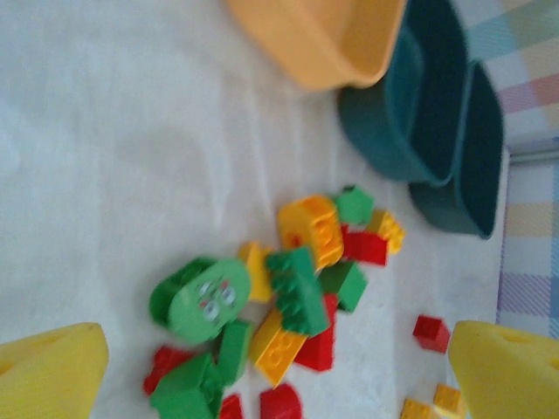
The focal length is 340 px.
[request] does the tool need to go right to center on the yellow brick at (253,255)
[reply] Nope.
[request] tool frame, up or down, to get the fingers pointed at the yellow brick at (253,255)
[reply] Down.
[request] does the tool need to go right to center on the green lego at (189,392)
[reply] Nope.
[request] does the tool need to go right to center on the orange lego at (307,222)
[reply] Yep.
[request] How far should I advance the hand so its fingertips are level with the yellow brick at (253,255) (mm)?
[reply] 152 mm.
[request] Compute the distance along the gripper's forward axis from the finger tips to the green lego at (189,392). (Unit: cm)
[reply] 5.8 cm.
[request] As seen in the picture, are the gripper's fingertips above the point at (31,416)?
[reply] Yep.
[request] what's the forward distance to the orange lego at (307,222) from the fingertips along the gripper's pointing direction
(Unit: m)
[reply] 0.168 m.
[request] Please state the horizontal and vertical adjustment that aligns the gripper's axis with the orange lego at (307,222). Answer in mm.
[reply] 26 mm right; 53 mm down.
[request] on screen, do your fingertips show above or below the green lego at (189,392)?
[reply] Above.
